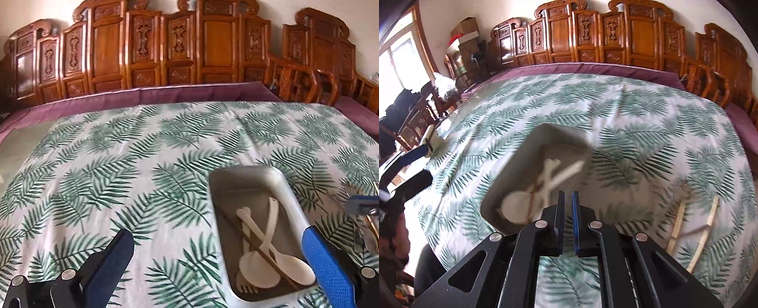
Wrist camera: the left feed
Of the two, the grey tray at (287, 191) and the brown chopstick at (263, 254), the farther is the grey tray.
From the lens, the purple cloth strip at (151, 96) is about 43.1in away.
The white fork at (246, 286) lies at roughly 7.7in from the camera.
